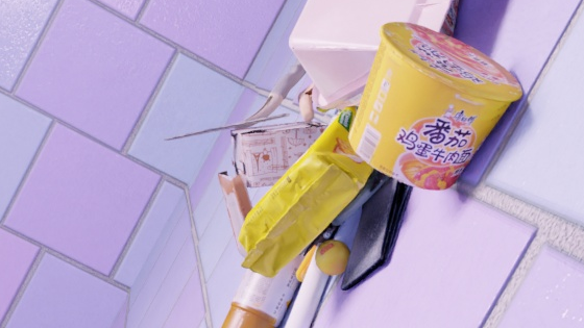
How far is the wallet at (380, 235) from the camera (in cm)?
101.6
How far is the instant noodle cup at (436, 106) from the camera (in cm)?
86.8
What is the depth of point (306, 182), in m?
1.043
